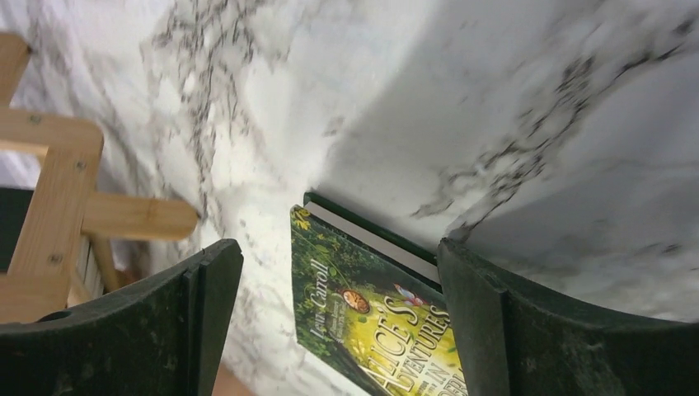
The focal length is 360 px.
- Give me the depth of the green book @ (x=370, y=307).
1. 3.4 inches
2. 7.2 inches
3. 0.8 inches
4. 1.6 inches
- 2.
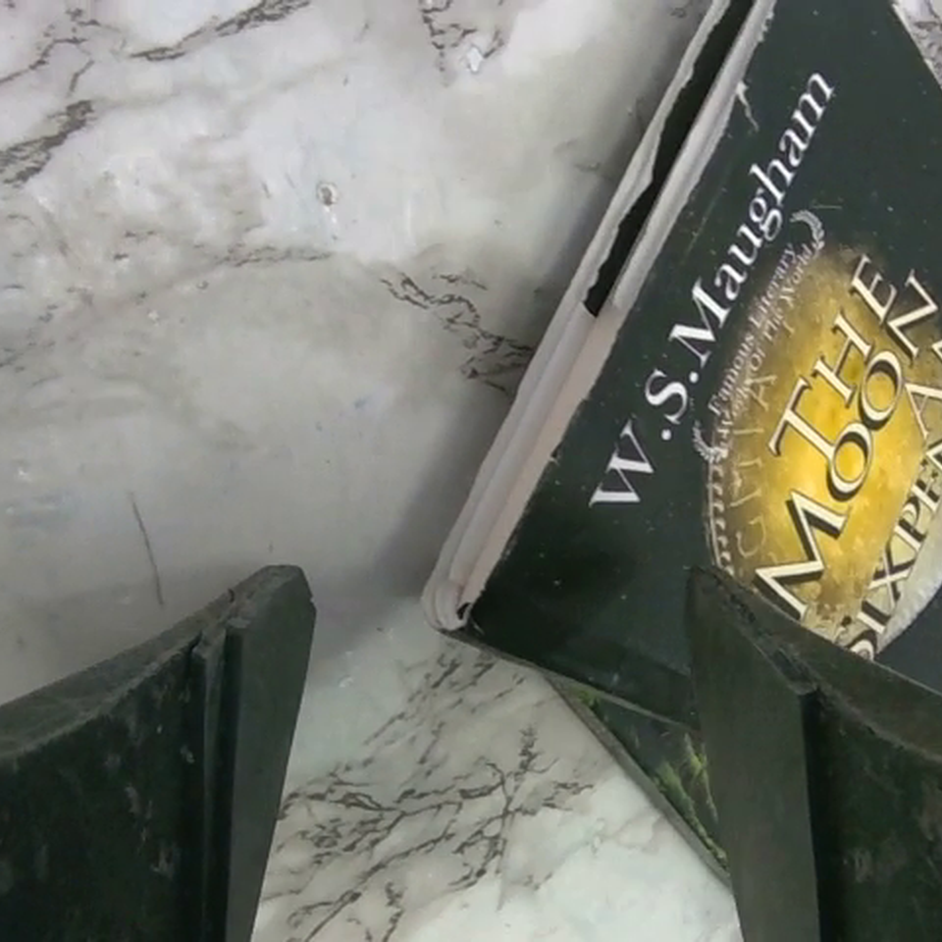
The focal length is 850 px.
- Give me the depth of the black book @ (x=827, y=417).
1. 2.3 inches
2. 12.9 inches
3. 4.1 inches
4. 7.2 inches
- 4.
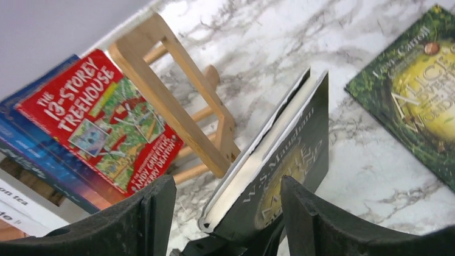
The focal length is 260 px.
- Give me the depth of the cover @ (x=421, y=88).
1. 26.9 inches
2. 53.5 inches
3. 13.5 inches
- 3.
